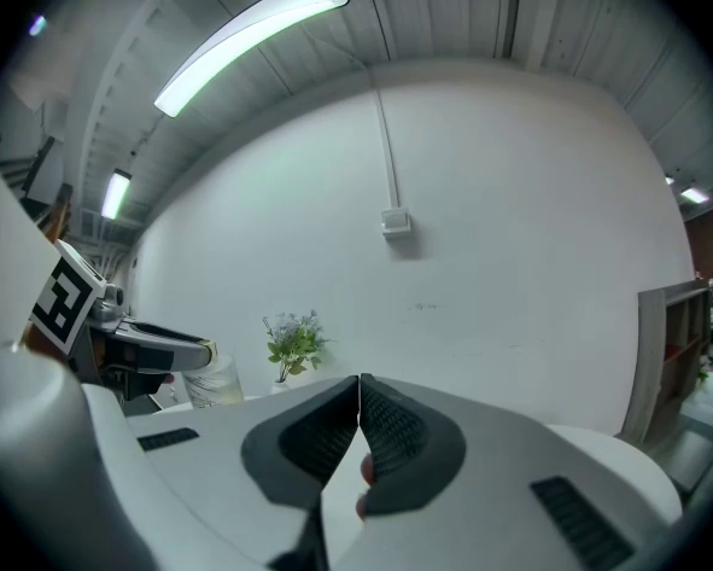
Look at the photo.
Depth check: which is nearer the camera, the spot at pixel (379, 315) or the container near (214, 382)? the container near (214, 382)
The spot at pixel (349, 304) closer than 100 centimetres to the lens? yes
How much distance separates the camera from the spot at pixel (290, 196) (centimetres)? 70.6 centimetres
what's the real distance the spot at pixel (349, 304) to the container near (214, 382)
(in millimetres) 441 millimetres
